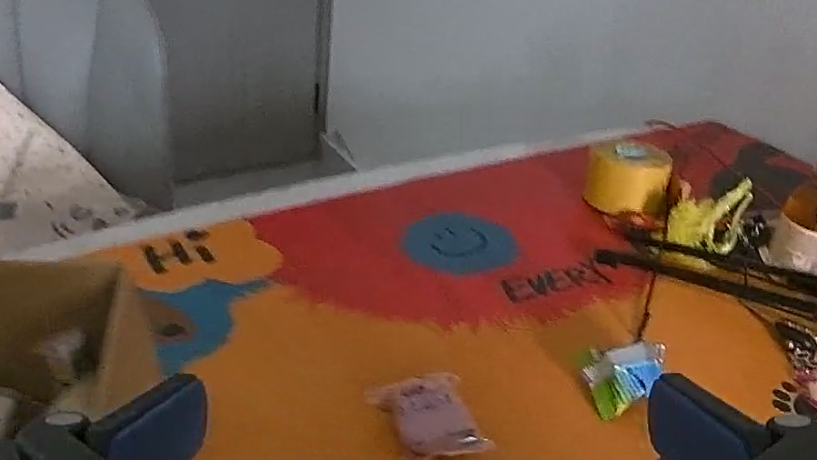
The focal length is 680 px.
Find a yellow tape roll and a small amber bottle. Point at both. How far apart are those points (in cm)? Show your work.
Yellow tape roll: at (630, 174), depth ≈ 58.5 cm
Small amber bottle: at (807, 219), depth ≈ 51.5 cm
Difference across the image ≈ 14.9 cm
Depth difference = 58.5 − 51.5 = 7.0 cm
Total distance = √(difference across the image² + depth difference²) = √(14.9² + 7.0²) = 16.5 cm
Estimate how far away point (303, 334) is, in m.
0.426
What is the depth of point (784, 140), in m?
0.847
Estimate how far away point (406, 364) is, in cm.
41.2
